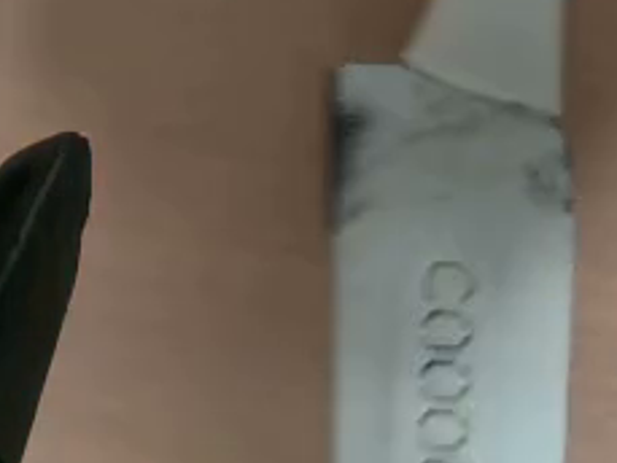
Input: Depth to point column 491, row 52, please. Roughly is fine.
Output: 18 centimetres
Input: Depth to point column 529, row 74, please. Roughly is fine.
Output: 18 centimetres
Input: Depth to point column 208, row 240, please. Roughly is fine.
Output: 20 centimetres
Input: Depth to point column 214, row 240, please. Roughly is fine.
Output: 20 centimetres
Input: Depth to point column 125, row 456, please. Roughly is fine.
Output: 20 centimetres
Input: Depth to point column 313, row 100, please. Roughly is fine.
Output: 19 centimetres
